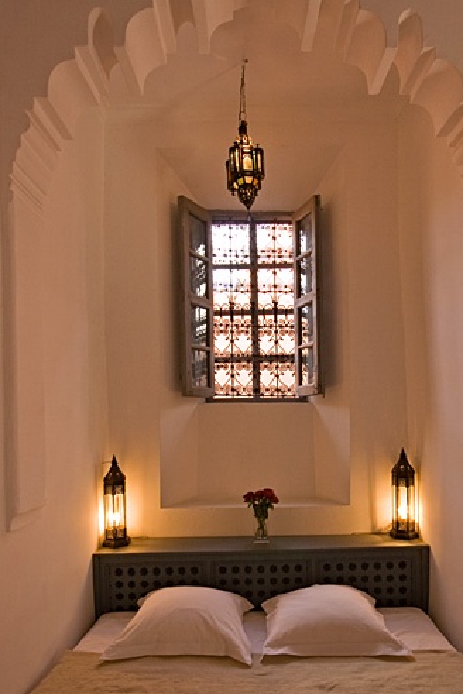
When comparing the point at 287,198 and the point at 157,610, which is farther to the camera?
the point at 287,198

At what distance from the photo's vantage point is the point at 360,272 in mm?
4056

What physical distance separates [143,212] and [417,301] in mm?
1775

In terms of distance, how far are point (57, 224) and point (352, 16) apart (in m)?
1.63

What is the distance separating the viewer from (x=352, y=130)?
409 cm

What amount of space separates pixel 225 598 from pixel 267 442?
1425 mm

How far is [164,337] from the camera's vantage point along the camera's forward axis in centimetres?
418

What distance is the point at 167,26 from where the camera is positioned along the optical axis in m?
2.66

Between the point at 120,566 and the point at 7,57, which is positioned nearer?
the point at 7,57

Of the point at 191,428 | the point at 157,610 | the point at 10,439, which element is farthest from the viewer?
the point at 191,428

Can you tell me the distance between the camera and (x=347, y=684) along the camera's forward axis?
2627 millimetres

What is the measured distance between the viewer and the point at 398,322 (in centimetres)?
405

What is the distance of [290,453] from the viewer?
4.55 m

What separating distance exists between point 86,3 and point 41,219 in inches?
34.4

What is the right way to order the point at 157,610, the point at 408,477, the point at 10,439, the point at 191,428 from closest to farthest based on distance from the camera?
the point at 10,439, the point at 157,610, the point at 408,477, the point at 191,428

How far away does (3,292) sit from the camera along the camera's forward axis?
2465mm

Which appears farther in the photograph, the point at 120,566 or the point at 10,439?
the point at 120,566

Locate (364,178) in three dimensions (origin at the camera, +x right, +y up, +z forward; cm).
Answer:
(84, 106, 407)

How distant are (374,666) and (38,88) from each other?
2.75m

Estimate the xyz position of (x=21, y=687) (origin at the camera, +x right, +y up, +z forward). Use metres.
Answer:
(-0.83, -1.34, 2.59)

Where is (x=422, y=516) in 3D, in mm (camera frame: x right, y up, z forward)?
(1105, -982, 3735)

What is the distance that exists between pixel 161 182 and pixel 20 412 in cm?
219

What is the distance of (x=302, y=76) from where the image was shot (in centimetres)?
372
